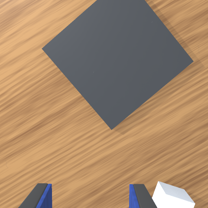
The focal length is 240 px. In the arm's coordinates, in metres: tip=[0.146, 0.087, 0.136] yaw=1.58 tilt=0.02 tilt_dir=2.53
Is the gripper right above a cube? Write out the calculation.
Cube: at (171, 197)
Where the gripper would land: (95, 143)
Error right in the picture ≈ 0.074 m
Error up in the picture ≈ -0.045 m
Picture right, in the arm's axes = (cos(yaw), sin(yaw)) = (cos(1.58), sin(1.58)) = (-0.009, 1.000)
Picture up, in the arm's axes = (-sin(yaw), cos(yaw)) = (-1.000, -0.009)
Move = error right * picture right + error up * picture up = 0.074 * (-0.009, 1.000) + (-0.045) * (-1.000, -0.009) = (0.044, 0.074) m
Goal = tip + move = (0.146, 0.087) + (0.044, 0.074) = (0.190, 0.161) m
Length of the move = sqrt(0.044^2 + 0.074^2) = 0.086 m
Lined up (within 0.02 m)? 0.086 >= 0.02, so no
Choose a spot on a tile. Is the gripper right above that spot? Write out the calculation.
Tile: at (117, 56)
Where the gripper would land: (95, 143)
Error right in the picture ≈ 0.022 m
Error up in the picture ≈ 0.090 m
Picture right, in the arm's axes = (cos(yaw), sin(yaw)) = (cos(1.58), sin(1.58)) = (-0.009, 1.000)
Picture up, in the arm's axes = (-sin(yaw), cos(yaw)) = (-1.000, -0.009)
Move = error right * picture right + error up * picture up = 0.022 * (-0.009, 1.000) + 0.090 * (-1.000, -0.009) = (-0.090, 0.021) m
Goal = tip + move = (0.146, 0.087) + (-0.090, 0.021) = (0.056, 0.108) m
Length of the move = sqrt((-0.090)^2 + 0.021^2) = 0.092 m
Lined up (within 0.02 m)? 0.092 >= 0.02, so no
